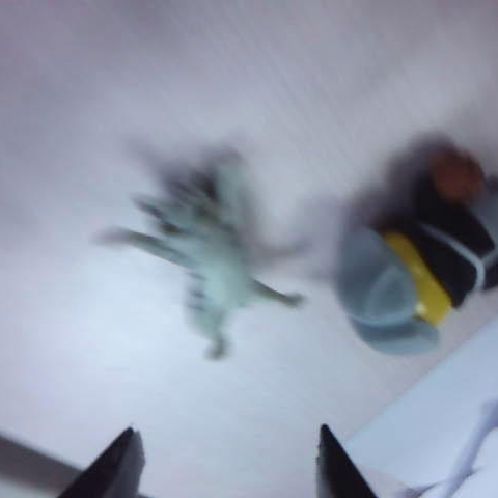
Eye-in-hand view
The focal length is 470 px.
[request] Down or up in the image: which way moves the gripper away from the tiger located at 203,244?
[reply] down
[request] To get to the tiger located at 203,244, must the blue doll located at 426,265 move right or left in the picture?
[reply] left
